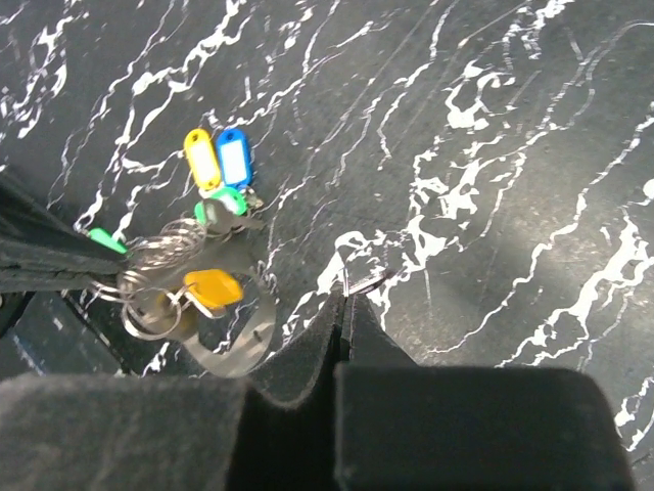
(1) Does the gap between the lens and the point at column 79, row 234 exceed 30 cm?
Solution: no
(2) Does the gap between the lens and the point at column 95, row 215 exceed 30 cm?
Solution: yes
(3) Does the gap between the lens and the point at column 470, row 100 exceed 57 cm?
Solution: no
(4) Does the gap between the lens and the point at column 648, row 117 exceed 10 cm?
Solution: yes
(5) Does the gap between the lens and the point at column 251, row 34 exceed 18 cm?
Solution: yes
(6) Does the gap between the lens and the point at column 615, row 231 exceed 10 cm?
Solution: yes
